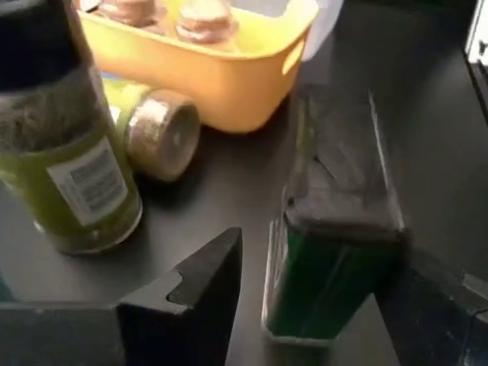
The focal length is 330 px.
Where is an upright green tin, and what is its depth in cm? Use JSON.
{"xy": [330, 253], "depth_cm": 7.9}
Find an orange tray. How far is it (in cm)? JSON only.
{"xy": [233, 70], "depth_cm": 16.9}
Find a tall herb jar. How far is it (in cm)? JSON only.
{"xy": [45, 142], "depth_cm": 10.3}
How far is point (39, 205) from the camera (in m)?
0.122
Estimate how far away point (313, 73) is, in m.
0.274
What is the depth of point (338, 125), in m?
0.095
